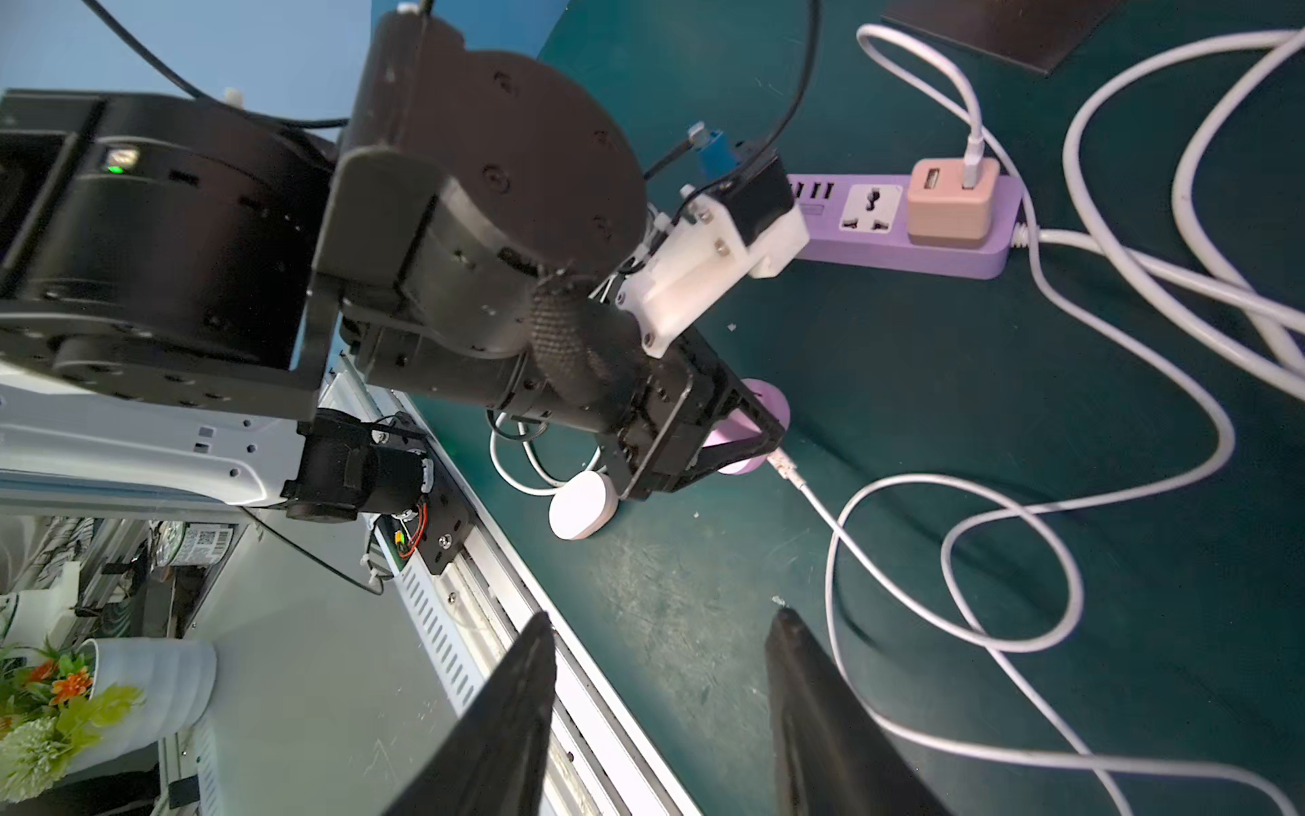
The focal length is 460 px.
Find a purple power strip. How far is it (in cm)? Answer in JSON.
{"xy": [917, 250], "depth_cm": 30.0}
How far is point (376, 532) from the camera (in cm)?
50.7
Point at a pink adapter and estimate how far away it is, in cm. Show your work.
Position in the image: (951, 204)
Edges: (953, 158), (953, 246)
Span in pixels = 246 - 158 = 88 px
True span ≈ 4.8 cm
Distance = focal length * true span / span in pixels = 460 * 4.8 / 88 = 25.1 cm
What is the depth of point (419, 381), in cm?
15.4
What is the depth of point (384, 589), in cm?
49.7
